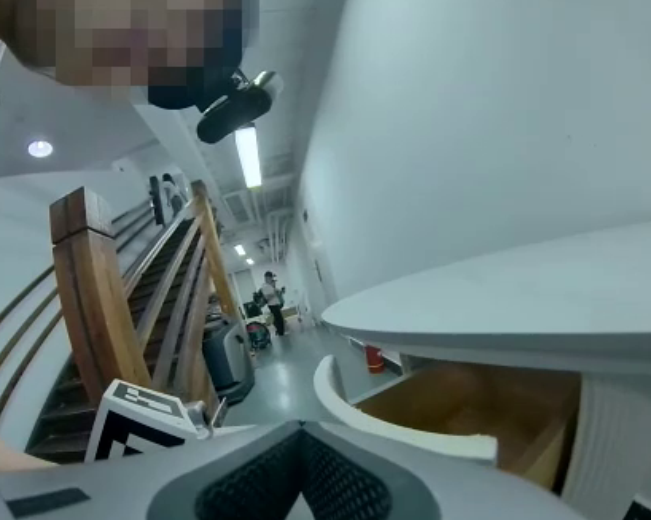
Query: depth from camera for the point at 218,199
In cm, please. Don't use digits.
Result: three hundred fifty-six centimetres
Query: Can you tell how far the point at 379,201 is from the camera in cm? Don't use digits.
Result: one hundred forty-five centimetres
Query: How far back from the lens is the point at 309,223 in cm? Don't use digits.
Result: three hundred forty-eight centimetres
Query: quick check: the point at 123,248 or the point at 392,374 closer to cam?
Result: the point at 392,374
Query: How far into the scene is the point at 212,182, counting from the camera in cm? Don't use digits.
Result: three hundred five centimetres
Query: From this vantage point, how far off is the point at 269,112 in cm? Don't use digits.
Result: two hundred forty centimetres
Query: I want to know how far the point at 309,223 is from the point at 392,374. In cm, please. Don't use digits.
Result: two hundred thirty-seven centimetres
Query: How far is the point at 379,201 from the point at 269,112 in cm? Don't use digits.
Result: one hundred seventy-eight centimetres
